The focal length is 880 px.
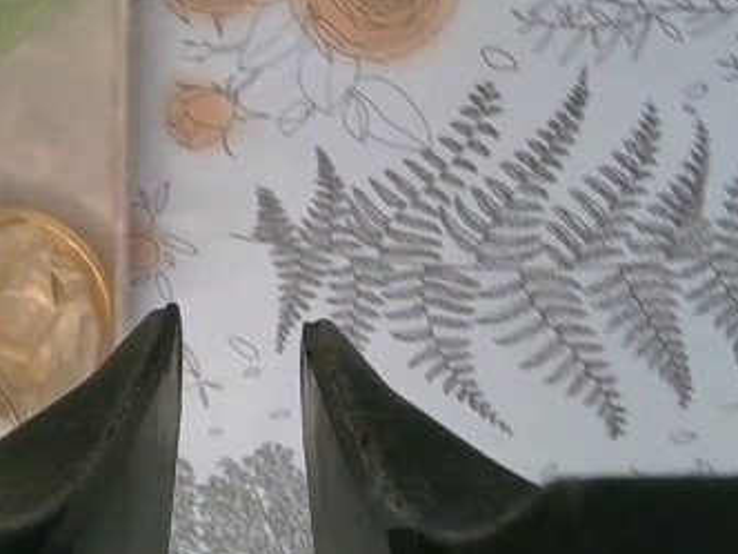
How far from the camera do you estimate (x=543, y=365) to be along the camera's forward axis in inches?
9.77

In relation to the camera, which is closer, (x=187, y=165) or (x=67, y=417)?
(x=67, y=417)

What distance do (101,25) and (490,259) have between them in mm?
118

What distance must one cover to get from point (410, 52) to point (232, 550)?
0.545 feet

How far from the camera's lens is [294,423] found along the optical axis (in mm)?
261

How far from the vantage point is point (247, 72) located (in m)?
0.221

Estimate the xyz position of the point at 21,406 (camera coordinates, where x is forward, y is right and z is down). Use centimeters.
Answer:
(17.2, -7.1, 2.6)

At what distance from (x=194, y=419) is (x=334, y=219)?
7.8cm

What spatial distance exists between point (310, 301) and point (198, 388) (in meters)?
0.045

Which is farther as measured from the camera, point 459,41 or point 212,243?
point 212,243

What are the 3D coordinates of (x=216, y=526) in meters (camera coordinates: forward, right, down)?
(0.278, -0.049, 0.079)

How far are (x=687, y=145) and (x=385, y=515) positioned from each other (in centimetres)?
17.8

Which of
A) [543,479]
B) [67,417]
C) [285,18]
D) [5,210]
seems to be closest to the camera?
[67,417]

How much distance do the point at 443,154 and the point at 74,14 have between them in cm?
10.2

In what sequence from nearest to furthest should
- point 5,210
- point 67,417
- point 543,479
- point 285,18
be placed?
1. point 67,417
2. point 285,18
3. point 5,210
4. point 543,479

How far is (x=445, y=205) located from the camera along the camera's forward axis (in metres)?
0.232

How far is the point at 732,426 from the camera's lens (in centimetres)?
25.1

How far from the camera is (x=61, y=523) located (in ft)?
0.199

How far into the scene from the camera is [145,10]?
0.215 metres

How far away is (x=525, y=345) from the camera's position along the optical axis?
24.6 centimetres

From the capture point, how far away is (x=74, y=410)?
3.83 inches

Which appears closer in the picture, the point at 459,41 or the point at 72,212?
the point at 459,41

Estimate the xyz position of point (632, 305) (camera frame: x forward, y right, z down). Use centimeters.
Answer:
(23.9, 6.8, 0.7)
